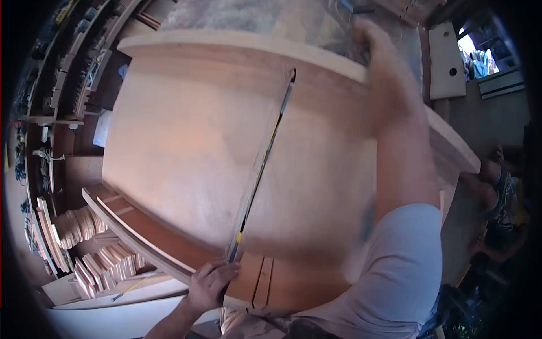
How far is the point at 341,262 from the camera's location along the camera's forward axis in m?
0.371

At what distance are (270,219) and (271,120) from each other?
0.221 metres

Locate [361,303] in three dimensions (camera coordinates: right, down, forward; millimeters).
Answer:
(87, 132, 110)

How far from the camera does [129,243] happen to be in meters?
0.303

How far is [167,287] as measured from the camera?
1273 millimetres

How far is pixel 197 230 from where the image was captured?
1.307 feet

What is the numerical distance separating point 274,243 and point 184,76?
1.555 feet

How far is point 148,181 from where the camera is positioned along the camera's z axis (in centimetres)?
39.8

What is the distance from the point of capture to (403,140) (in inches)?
6.32

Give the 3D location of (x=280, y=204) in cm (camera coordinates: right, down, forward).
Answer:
(2.1, 8.6, 38.3)

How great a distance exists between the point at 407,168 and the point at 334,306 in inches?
7.02

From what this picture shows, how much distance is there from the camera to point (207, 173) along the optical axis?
388 mm

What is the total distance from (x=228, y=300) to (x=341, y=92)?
1.449ft

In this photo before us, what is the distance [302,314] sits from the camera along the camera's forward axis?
0.181 meters

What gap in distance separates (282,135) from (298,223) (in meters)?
0.201

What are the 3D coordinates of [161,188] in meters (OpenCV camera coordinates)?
(-0.291, 0.060, 0.396)

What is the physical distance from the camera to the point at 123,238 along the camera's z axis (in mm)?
301
